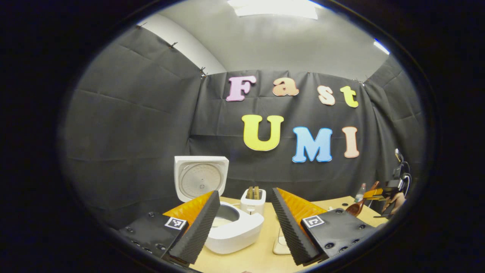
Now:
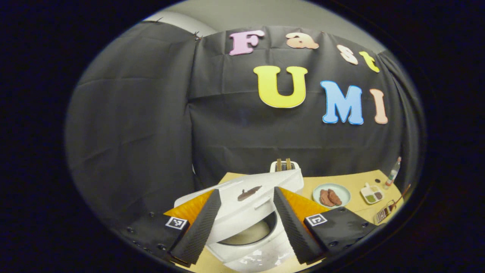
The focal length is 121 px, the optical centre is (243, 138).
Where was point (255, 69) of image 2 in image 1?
[243, 118]
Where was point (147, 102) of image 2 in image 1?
[159, 131]
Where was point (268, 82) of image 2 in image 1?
[251, 129]
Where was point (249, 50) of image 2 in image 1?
[241, 98]
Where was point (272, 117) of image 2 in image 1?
[253, 156]
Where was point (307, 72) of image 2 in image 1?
[284, 120]
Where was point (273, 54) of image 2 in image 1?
[259, 103]
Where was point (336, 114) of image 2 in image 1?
[304, 155]
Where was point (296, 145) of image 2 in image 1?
[269, 178]
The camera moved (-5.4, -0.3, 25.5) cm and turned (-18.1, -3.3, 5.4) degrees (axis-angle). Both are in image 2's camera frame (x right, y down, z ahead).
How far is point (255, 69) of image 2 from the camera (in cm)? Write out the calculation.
Same point in image 1: (243, 118)
Lens distortion: too large to triangulate
Estimated depth ~ 72.0 cm
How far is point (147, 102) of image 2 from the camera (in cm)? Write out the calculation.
Same point in image 1: (159, 131)
Lens distortion: too large to triangulate
Estimated depth ~ 55.4 cm
